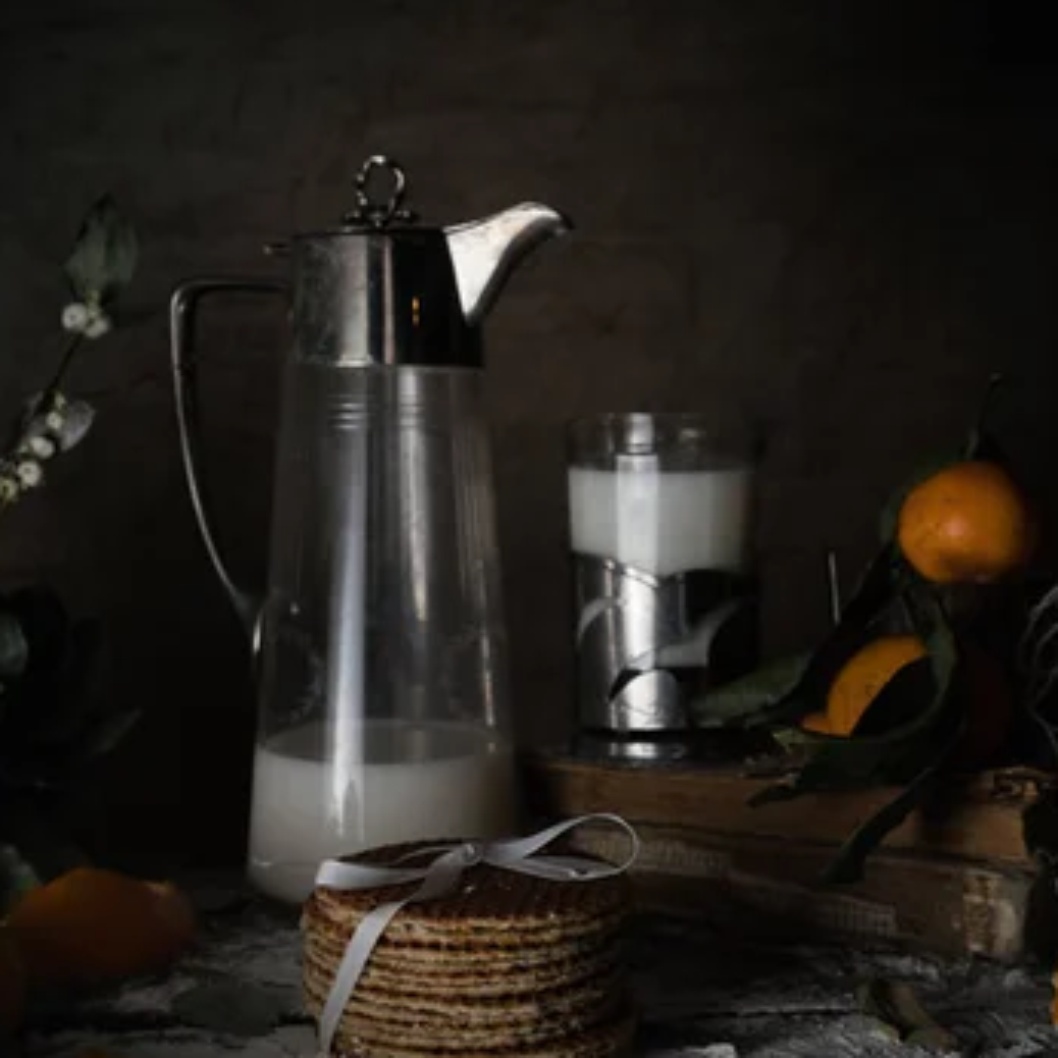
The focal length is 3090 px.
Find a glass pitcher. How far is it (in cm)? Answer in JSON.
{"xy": [374, 536], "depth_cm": 116.3}
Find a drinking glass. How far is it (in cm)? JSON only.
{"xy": [662, 564], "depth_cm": 118.3}
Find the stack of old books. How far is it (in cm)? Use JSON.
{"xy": [799, 842], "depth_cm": 115.9}
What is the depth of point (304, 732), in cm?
117.3
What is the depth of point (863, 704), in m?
1.108
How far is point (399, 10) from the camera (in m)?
1.339
